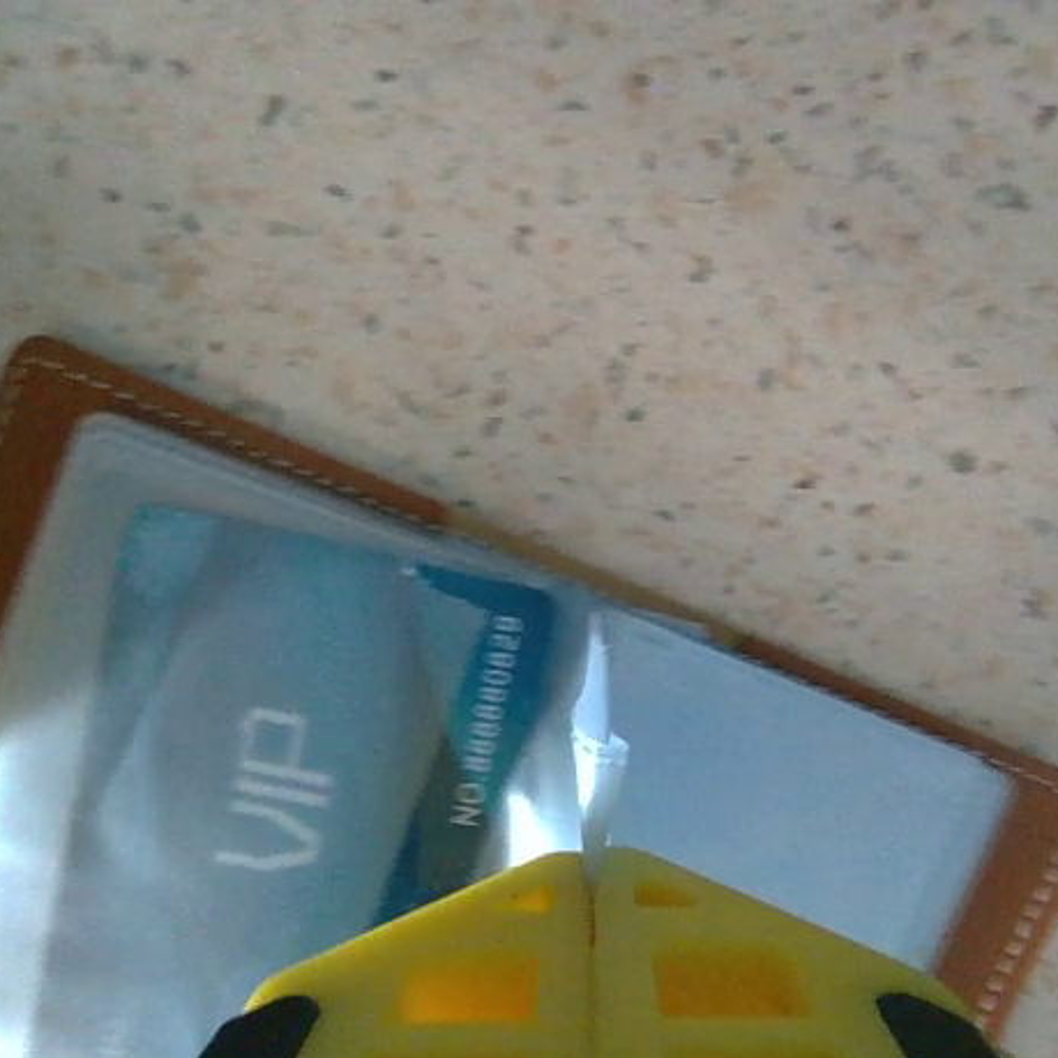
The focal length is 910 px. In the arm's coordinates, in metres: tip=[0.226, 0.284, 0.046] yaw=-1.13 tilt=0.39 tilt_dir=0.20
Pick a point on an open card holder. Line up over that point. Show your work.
Open card holder: pixel (830, 784)
Spot straight below the gripper: (571, 804)
Offset right in the image ≈ 0.039 m
Offset up in the image ≈ -0.002 m
Image right, in the arm's axes = (cos(yaw), sin(yaw)) = (cos(-1.13), sin(-1.13)) = (0.427, -0.904)
Image up, in the arm's axes = (-sin(yaw), cos(yaw)) = (0.904, 0.427)
Move = offset right × image right + offset up × image up = 0.039 × (0.427, -0.904) + (-0.002) × (0.904, 0.427) = (0.015, -0.036) m
Goal = tip + move = (0.226, 0.284) + (0.015, -0.036) = (0.241, 0.248) m
Length of the move = √(0.015² + (-0.036)²) = 0.039 m
Lined up to begin with (within 0.02 m)? 0.039 ≥ 0.02, so no
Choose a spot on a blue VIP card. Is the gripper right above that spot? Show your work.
Blue VIP card: pixel (277, 738)
Spot straight below the gripper: (571, 804)
Offset right in the image ≈ -0.038 m
Offset up in the image ≈ 0.010 m
Image right, in the arm's axes = (cos(yaw), sin(yaw)) = (cos(-1.13), sin(-1.13)) = (0.427, -0.904)
Image up, in the arm's axes = (-sin(yaw), cos(yaw)) = (0.904, 0.427)
Move = offset right × image right + offset up × image up = -0.038 × (0.427, -0.904) + 0.010 × (0.904, 0.427) = (-0.007, 0.039) m
Goal = tip + move = (0.226, 0.284) + (-0.007, 0.039) = (0.219, 0.323) m
Length of the move = √((-0.007)² + 0.039²) = 0.040 m
Lined up (within 0.02 m)? 0.040 ≥ 0.02, so no
